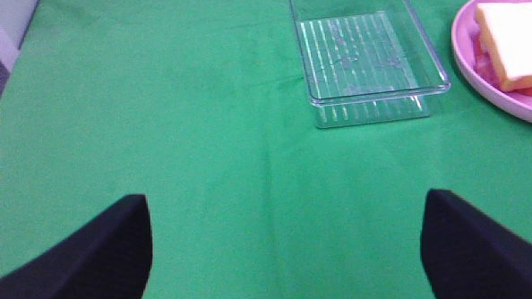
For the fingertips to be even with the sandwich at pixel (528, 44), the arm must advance 33.2 cm.
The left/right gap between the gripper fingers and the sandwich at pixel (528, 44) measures 24.8 cm to the right.
